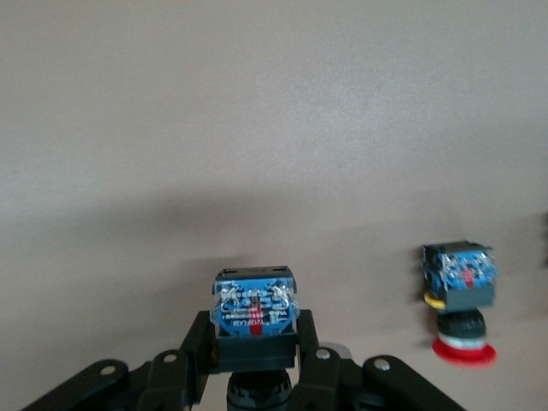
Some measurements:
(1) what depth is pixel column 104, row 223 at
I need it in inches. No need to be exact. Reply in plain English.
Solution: Along the camera's viewing axis, pixel column 104, row 223 is 9 in out.
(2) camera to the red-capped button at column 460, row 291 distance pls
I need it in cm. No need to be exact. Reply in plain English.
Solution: The camera is separated from the red-capped button at column 460, row 291 by 21 cm.
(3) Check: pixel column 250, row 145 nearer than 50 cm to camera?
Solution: yes
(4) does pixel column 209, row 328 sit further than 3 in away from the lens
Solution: yes
